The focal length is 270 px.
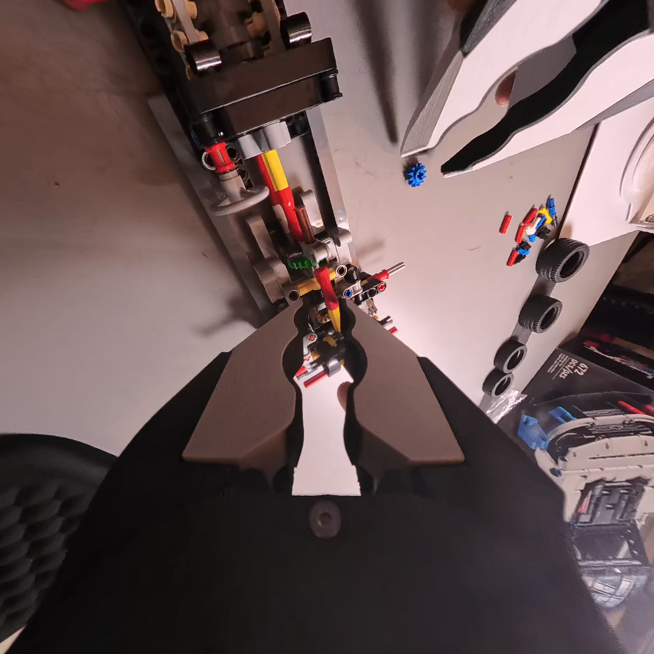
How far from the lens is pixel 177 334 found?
165 mm

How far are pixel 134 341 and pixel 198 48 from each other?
137 millimetres

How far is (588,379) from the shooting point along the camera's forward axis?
0.388 metres

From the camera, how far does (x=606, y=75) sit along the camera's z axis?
0.354 ft

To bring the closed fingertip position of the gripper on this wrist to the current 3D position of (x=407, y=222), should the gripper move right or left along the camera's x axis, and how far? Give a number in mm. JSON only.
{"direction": "right", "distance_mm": 59}

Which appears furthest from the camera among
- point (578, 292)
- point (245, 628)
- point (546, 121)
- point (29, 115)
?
point (578, 292)

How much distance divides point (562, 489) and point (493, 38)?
0.493 meters

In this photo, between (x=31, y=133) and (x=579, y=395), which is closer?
(x=31, y=133)

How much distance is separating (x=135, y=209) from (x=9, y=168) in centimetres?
4.1

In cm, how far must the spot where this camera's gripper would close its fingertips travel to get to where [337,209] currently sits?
5.6

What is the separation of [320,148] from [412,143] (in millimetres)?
52

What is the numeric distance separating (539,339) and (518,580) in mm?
436

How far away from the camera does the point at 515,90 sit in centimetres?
14.6

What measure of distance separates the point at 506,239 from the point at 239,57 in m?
0.256

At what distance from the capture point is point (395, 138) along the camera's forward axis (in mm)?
169

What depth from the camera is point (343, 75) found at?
142 millimetres

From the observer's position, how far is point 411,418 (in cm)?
7.3

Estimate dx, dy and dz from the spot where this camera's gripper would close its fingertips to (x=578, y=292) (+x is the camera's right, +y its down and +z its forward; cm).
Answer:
(34.2, -3.3, 22.0)

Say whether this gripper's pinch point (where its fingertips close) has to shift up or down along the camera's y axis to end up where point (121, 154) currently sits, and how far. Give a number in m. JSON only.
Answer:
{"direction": "up", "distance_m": 0.060}

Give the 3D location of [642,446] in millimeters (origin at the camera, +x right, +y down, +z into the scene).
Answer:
(386, 146, 336)

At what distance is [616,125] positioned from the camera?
24.7 cm

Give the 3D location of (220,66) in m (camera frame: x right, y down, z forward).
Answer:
(-0.036, -0.089, 0.094)

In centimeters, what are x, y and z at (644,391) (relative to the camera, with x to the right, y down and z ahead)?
(40.1, 8.1, 34.6)

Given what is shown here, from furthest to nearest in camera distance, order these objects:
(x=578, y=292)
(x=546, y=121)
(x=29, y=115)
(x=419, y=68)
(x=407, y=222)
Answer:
1. (x=578, y=292)
2. (x=407, y=222)
3. (x=419, y=68)
4. (x=546, y=121)
5. (x=29, y=115)

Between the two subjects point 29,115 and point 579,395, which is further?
point 579,395

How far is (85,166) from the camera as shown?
116 mm
